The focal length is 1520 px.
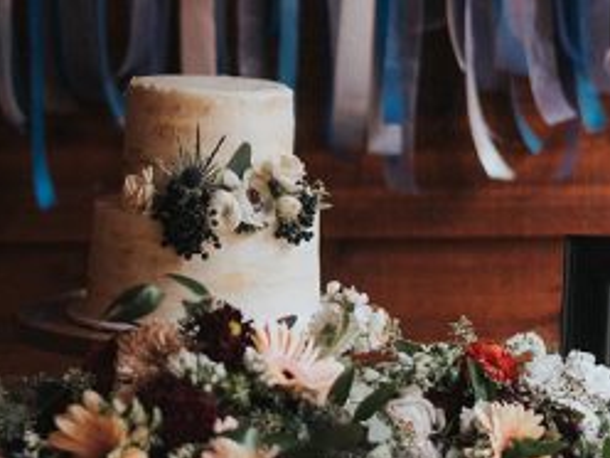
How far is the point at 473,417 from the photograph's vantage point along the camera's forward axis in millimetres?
1061

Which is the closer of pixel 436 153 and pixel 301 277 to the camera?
pixel 301 277

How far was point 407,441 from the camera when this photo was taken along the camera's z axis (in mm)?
1028

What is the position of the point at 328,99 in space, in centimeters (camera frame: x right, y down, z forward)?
(2, -13, 148)

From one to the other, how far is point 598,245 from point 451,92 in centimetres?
39

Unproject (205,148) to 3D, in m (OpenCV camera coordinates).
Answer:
(-0.07, -0.06, 1.11)

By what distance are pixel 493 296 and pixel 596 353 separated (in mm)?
413

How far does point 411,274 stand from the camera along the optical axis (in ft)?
5.14

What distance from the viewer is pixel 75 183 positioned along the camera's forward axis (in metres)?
1.50

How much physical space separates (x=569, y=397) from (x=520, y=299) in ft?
1.62

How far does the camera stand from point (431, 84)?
1.51 m

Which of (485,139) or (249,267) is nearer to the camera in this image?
(249,267)

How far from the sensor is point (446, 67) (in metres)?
1.51

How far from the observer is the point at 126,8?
1.47 meters

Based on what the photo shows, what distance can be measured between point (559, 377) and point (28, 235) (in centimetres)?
62

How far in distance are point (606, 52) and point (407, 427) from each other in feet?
1.85

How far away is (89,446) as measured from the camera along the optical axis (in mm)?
947

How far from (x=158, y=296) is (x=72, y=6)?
46 cm

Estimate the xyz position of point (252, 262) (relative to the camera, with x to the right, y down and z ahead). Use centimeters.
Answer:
(-4, 2, 111)

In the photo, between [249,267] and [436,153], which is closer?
[249,267]

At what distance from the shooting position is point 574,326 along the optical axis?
46.1 inches
